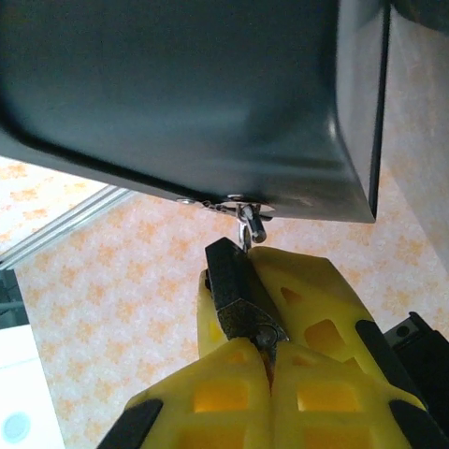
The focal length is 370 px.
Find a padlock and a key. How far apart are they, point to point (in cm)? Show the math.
Padlock: pixel (227, 292), depth ~ 9.5 cm
Key: pixel (270, 337), depth ~ 9.6 cm
Difference in the image plane ~ 1.6 cm
Depth difference = 9.6 - 9.5 = 0.1 cm
Straight-line distance = sqrt(difference in the image plane**2 + depth difference**2) = sqrt(1.6**2 + 0.1**2) = 1.6 cm
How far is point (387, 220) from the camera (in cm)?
67.8
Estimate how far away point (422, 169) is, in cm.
35.2
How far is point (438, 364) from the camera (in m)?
0.139
